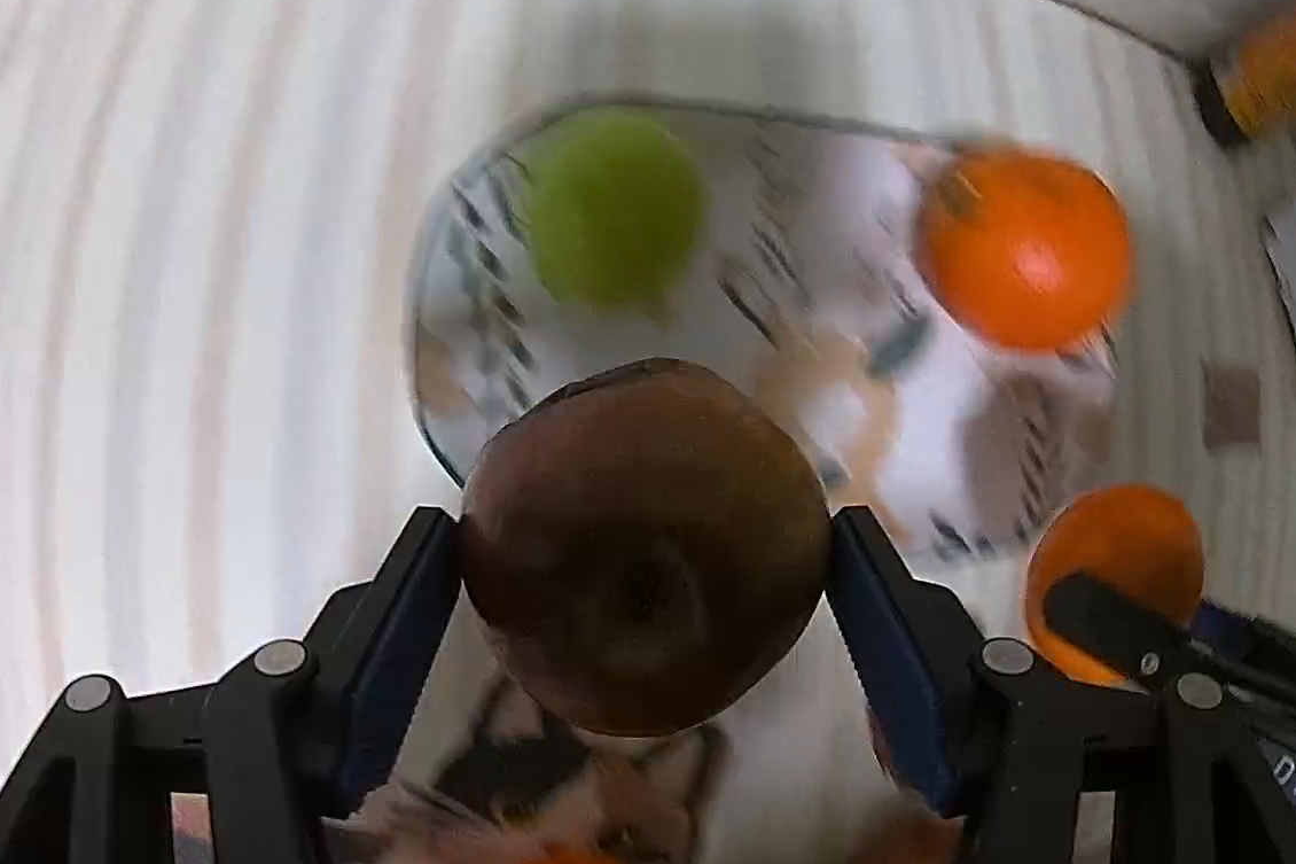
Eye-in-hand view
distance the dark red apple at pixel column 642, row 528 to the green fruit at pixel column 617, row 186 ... 12.0cm.
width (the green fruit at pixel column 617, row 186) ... 5.2cm.
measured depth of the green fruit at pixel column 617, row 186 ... 19.3cm.
